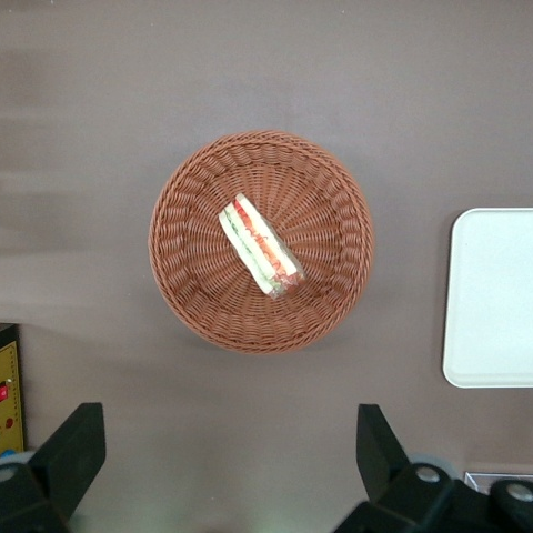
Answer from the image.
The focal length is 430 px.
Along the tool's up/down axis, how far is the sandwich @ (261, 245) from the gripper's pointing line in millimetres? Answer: Move 23 mm up.
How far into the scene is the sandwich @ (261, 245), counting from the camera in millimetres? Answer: Close to 526 mm.
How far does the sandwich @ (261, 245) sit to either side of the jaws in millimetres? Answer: It's 8 mm to the right.
